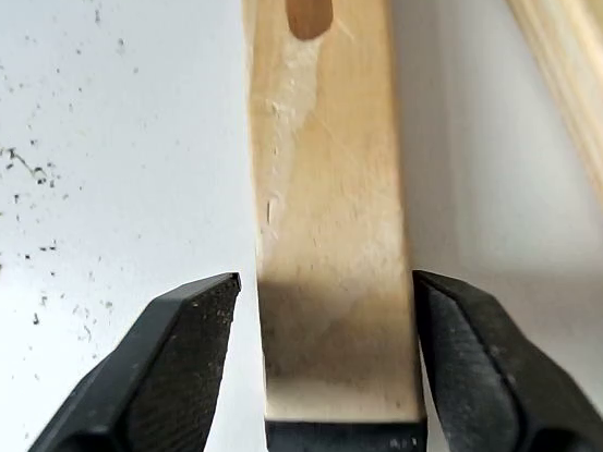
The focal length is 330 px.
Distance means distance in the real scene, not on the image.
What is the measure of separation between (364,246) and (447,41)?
0.258 feet

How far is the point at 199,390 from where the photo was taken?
7.0cm

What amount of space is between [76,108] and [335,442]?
0.140 metres

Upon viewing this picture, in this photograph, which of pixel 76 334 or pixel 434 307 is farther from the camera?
pixel 76 334

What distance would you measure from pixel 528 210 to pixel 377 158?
0.055 m

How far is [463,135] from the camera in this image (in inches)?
4.28

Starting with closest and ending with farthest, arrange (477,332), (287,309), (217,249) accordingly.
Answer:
1. (477,332)
2. (287,309)
3. (217,249)

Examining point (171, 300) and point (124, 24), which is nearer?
point (171, 300)

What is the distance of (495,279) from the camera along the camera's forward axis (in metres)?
0.101

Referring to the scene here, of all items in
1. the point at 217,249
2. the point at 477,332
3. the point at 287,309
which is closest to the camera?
the point at 477,332

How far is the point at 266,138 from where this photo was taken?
93 mm

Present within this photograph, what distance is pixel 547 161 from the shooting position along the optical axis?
104 mm

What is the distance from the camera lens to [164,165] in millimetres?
121

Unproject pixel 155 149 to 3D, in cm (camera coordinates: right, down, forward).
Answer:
(-5.1, -2.6, 12.2)

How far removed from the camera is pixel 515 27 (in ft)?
0.367

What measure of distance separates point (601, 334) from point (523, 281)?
2.7 cm

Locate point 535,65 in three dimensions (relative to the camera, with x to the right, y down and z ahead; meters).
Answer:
(0.075, -0.051, 0.109)

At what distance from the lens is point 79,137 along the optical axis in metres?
0.126

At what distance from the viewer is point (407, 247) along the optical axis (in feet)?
0.270

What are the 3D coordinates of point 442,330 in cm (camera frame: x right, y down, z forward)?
(3.2, 2.4, 7.1)

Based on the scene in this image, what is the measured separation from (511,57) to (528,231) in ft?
0.186

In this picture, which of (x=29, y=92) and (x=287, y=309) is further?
(x=29, y=92)
